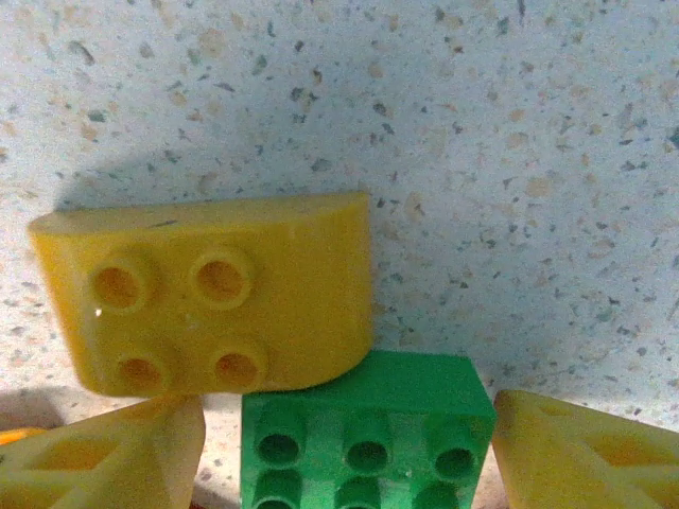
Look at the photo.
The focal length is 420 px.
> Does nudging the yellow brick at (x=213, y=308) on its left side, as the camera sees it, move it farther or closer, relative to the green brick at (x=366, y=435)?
closer
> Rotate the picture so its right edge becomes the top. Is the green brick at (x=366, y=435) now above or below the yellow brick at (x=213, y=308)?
above
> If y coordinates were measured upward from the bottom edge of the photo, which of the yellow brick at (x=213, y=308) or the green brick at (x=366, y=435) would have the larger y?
the yellow brick
